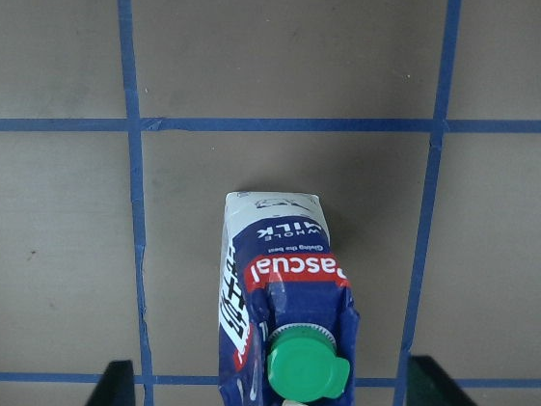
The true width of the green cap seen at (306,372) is 35 millimeters.
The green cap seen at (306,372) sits 191 millimeters from the camera.
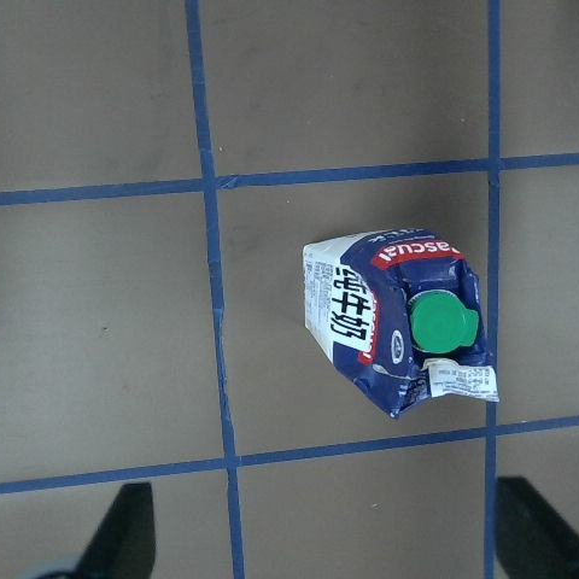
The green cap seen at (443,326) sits 284 millimeters from the camera.
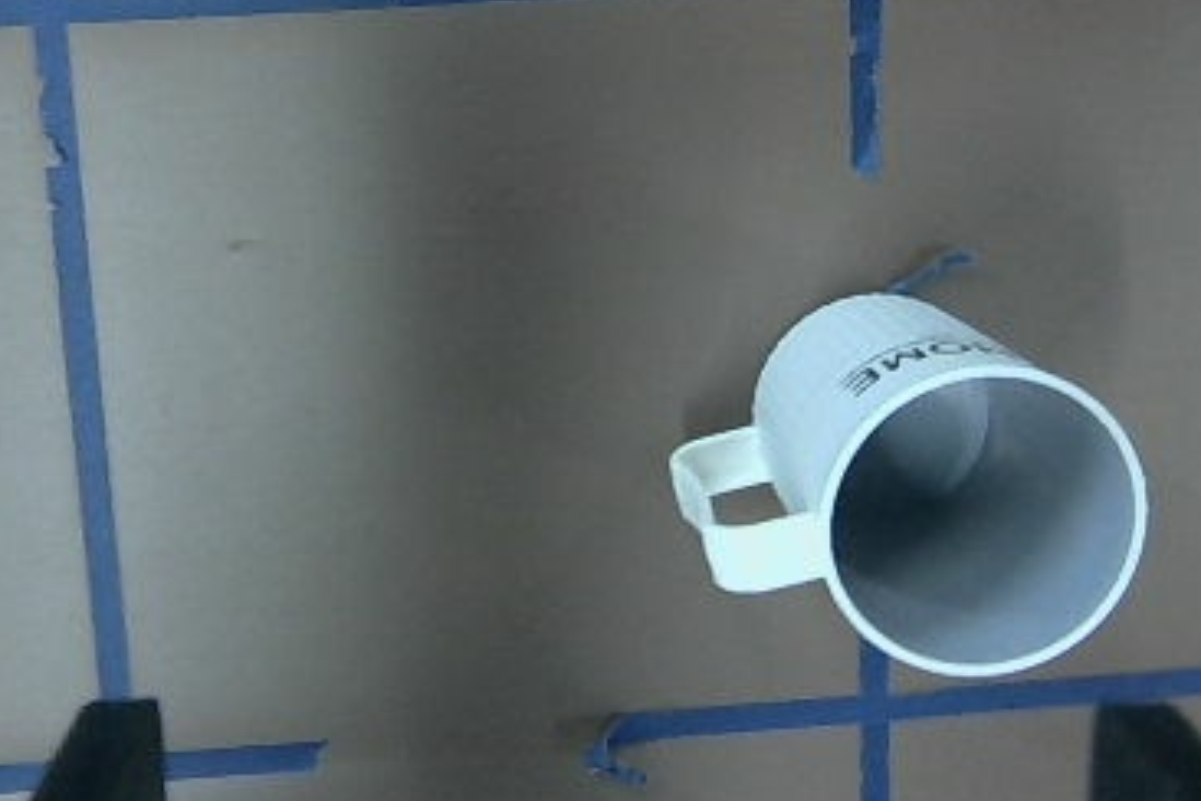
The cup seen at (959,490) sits 470 millimeters from the camera.
